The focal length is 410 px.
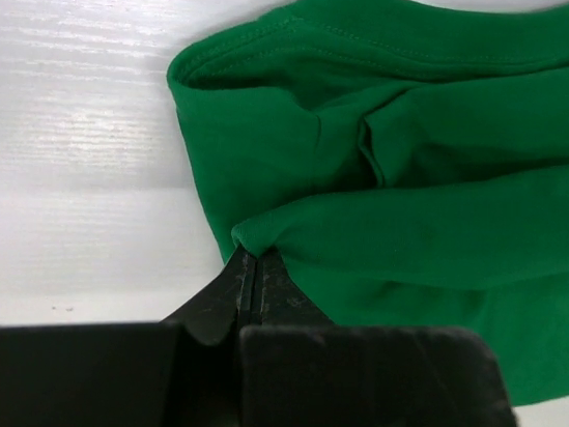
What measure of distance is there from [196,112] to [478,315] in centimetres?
16.7

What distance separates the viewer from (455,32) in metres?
0.147

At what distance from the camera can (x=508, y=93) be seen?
0.156 meters

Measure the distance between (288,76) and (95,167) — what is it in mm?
85

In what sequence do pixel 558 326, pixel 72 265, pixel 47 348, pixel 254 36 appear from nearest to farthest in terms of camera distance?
pixel 47 348, pixel 254 36, pixel 72 265, pixel 558 326

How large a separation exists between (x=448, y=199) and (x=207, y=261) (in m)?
0.110

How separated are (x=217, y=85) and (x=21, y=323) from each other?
0.509 ft

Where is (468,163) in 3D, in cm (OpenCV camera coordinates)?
(7.8, -2.1, 17.1)

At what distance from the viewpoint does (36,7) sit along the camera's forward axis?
129mm

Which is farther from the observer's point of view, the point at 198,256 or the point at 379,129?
the point at 198,256

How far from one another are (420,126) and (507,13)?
0.163ft

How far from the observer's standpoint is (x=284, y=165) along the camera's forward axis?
15.7 cm

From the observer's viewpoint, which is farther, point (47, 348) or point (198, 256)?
point (198, 256)

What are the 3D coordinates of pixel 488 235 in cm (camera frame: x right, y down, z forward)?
(8.2, 0.9, 16.4)

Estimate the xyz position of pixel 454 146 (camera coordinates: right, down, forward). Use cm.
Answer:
(6.9, -2.7, 16.5)

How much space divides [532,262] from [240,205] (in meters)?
0.123

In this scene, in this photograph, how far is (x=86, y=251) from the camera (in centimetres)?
18.1

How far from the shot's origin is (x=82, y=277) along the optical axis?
18.8 centimetres

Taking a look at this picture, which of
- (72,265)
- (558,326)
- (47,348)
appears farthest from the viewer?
(558,326)

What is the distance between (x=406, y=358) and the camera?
0.108 feet

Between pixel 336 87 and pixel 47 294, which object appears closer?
pixel 336 87

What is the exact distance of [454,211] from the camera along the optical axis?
0.163 m

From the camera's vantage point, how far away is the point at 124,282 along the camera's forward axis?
193 millimetres
